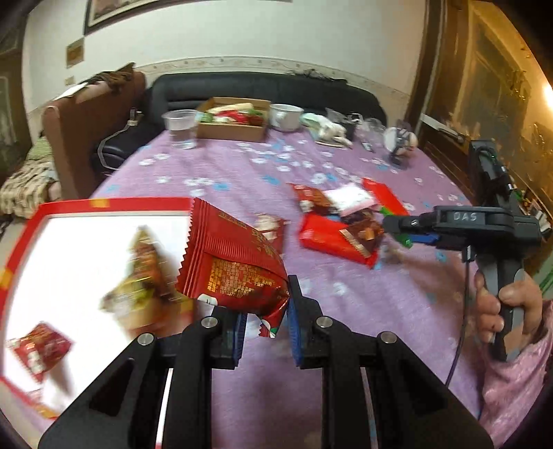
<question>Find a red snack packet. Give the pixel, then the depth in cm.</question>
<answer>[231, 262], 8.1 cm</answer>
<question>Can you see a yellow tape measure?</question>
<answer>No</answer>
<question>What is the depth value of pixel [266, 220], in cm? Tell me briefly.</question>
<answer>24.5 cm from the camera.</answer>
